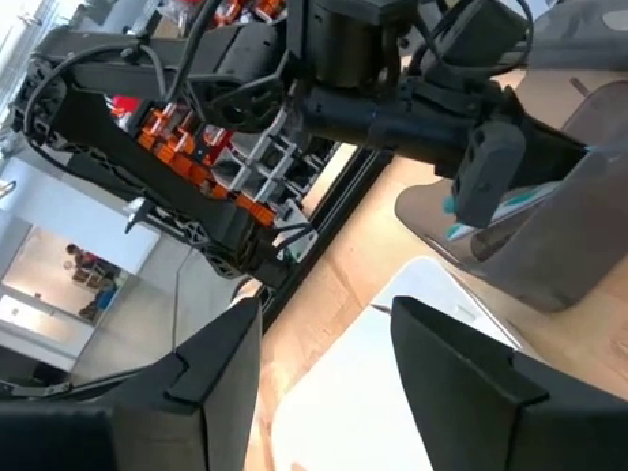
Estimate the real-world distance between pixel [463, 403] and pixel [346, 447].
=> 13.8 inches
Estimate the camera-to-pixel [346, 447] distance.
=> 15.2 inches
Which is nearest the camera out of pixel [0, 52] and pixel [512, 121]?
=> pixel [512, 121]
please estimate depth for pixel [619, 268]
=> 11.4 inches
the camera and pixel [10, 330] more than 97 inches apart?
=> yes
